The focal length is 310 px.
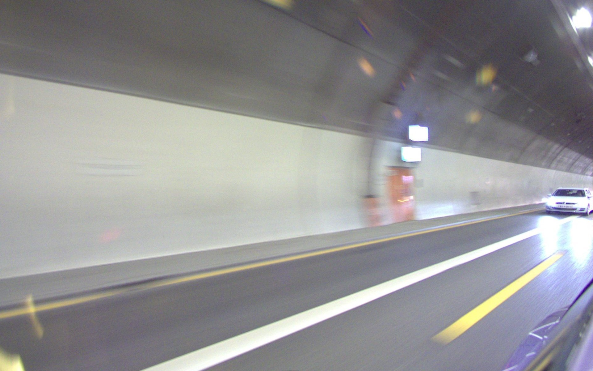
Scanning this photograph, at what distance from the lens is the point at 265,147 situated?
7.91m

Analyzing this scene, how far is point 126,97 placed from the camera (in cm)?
568

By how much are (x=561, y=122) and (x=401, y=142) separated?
1774 cm

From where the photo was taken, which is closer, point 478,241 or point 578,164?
point 478,241

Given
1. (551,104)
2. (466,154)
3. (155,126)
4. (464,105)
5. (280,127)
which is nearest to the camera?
(155,126)

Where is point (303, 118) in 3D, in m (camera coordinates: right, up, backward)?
(0.30, 1.67, -8.41)

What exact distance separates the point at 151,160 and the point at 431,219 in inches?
429

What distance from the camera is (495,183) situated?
1940cm

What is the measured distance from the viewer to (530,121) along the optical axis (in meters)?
18.3

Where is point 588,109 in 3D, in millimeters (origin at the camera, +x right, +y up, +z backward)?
(20846, 4883, -21612)

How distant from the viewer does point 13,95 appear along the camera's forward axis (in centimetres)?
474

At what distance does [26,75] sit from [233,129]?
12.2 feet

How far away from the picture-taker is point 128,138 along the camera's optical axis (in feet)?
19.3

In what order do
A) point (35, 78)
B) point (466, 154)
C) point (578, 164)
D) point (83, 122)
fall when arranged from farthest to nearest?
1. point (578, 164)
2. point (466, 154)
3. point (83, 122)
4. point (35, 78)

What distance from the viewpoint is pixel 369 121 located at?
10.1 meters

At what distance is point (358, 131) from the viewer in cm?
1001

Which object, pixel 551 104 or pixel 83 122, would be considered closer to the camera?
pixel 83 122

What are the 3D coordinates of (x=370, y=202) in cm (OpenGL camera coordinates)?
(274, -67, -1073)

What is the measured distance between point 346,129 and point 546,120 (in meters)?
17.7

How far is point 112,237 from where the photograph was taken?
5.61 metres

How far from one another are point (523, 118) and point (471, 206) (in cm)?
594

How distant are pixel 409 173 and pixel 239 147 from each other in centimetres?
807

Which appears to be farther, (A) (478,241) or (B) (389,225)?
(B) (389,225)
